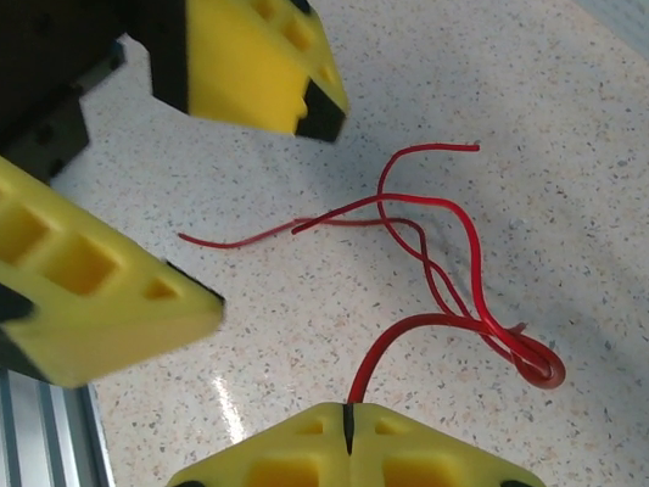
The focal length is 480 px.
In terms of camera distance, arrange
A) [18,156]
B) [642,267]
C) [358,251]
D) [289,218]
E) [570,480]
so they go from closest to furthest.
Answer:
[18,156] → [570,480] → [642,267] → [358,251] → [289,218]

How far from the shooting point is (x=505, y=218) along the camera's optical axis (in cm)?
27.7

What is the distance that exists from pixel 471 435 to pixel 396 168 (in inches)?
6.64

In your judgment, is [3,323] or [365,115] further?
[365,115]

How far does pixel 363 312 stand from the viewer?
0.914ft

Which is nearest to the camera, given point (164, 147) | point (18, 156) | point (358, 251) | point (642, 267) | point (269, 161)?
point (18, 156)

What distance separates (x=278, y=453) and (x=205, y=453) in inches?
8.87

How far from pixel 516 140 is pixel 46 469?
0.356m

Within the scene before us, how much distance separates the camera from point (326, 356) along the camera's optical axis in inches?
10.77

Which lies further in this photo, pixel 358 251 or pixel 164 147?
pixel 164 147

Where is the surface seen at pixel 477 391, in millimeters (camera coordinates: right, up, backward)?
(79, -76, -241)

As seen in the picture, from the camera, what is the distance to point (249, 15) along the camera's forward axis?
13.8 cm

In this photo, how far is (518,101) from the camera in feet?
1.015

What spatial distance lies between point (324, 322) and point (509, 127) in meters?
0.171

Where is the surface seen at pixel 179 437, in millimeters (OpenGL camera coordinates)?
(-84, -113, -278)

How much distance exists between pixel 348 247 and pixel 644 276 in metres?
0.164

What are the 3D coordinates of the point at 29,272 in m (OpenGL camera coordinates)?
(-0.052, -0.005, -0.085)

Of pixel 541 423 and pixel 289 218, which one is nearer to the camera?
pixel 541 423

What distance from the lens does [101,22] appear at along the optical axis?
0.143 metres

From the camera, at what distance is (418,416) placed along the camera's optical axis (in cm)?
24.5

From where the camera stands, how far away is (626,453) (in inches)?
8.27

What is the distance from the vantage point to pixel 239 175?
353 mm

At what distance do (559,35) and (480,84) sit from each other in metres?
0.064
